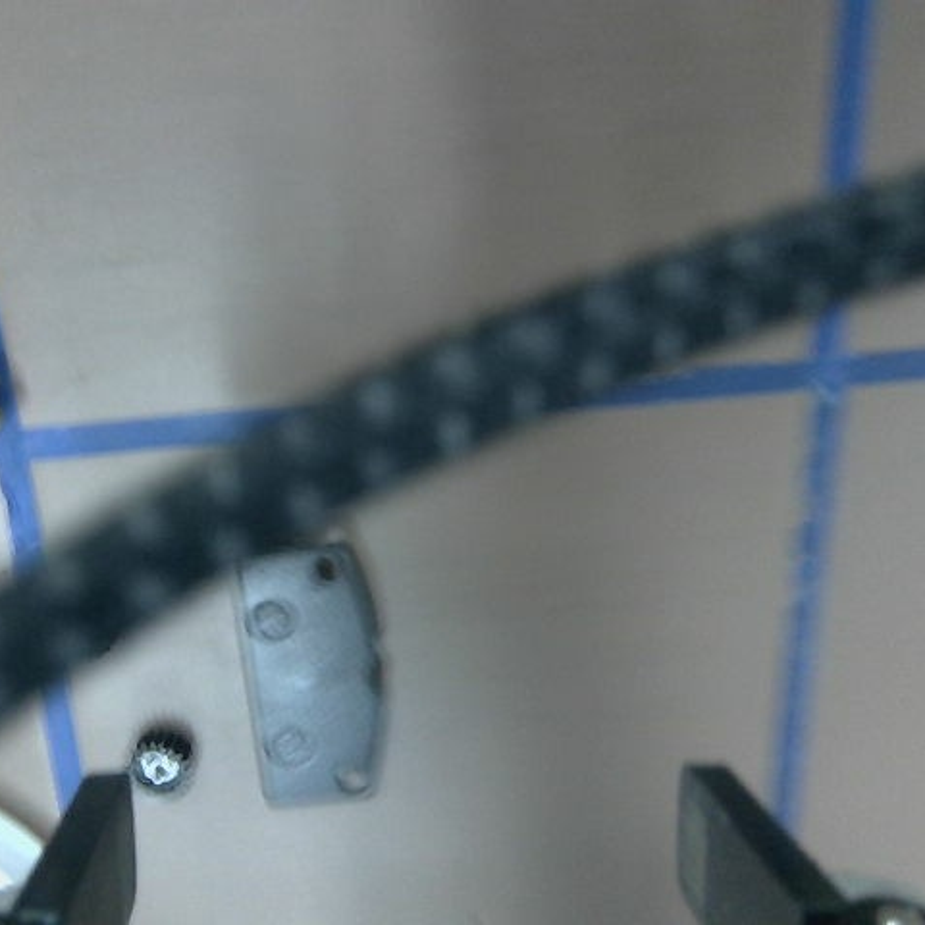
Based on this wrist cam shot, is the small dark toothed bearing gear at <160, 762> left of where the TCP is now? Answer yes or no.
yes

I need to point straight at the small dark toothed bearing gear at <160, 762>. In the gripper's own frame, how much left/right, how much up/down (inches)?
It's 2.7 in left and 2.1 in down.

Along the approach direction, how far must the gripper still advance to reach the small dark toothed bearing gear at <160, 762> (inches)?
About 4.9 in, forward only.

